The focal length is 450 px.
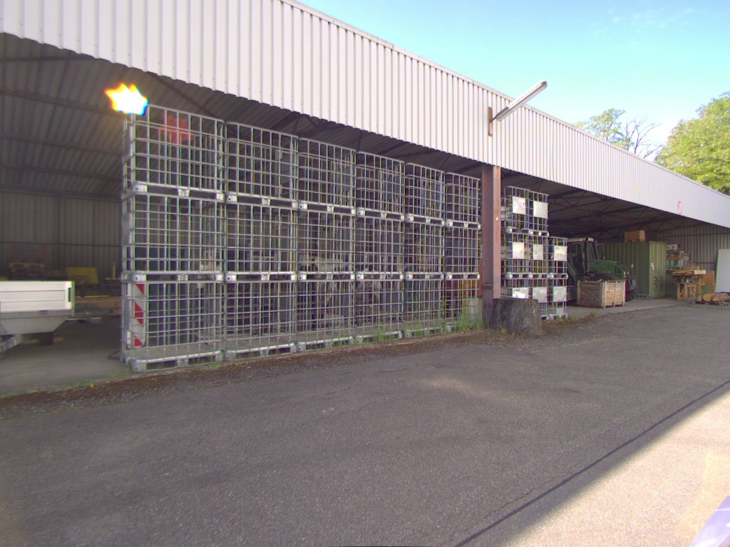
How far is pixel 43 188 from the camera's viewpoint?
17178 mm

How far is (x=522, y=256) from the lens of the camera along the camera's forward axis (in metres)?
11.6

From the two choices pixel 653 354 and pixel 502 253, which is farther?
pixel 502 253

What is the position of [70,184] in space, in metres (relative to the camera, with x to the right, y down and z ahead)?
(-10.69, -3.12, 16.86)

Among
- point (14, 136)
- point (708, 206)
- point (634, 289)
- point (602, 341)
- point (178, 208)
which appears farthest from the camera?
point (708, 206)

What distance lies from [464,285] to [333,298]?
18.5 feet

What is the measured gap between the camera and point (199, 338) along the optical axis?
7.90 meters

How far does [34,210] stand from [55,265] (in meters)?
2.05

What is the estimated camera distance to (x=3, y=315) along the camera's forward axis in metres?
6.46

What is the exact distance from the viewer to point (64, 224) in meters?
17.6

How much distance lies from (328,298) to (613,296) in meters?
12.6

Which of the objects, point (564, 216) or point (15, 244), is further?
point (564, 216)

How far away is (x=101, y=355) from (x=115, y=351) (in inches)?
17.1

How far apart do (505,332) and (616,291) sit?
9498 mm

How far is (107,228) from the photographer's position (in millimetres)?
18543

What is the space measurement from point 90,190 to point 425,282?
1481 cm

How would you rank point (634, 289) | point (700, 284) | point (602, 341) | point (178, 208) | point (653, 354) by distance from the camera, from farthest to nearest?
point (700, 284), point (634, 289), point (602, 341), point (653, 354), point (178, 208)

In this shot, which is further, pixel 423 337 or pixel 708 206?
pixel 708 206

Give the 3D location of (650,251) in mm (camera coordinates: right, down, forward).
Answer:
(14442, -1068, 22335)

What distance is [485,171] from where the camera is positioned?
11.2 m

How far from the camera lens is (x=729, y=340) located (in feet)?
30.1

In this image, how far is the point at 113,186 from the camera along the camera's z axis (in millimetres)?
17480

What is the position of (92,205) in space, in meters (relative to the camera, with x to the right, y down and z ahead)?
(-10.70, -2.57, 18.24)
